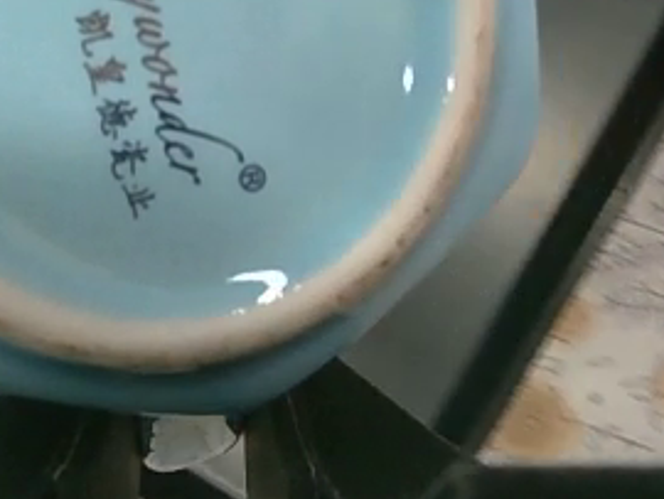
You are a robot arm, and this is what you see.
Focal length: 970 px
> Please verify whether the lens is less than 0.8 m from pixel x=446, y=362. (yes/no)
yes
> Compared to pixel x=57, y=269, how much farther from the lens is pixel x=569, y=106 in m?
0.284
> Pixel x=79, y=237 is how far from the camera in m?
0.065
